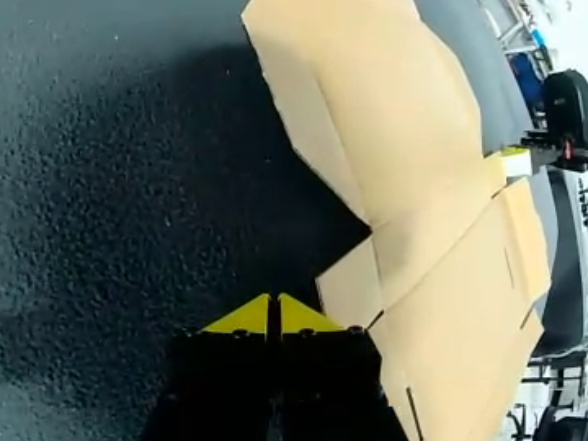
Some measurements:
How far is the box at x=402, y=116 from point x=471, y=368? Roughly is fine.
Close to 18 centimeters.
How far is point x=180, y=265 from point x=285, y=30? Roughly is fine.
Close to 11 centimeters.
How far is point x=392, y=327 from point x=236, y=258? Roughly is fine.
Close to 9 centimeters.
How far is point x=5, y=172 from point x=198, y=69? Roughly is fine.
Close to 7 centimeters.
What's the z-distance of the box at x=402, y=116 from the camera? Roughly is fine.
Roughly 19 centimeters.
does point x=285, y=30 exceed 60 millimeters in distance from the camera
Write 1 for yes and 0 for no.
1
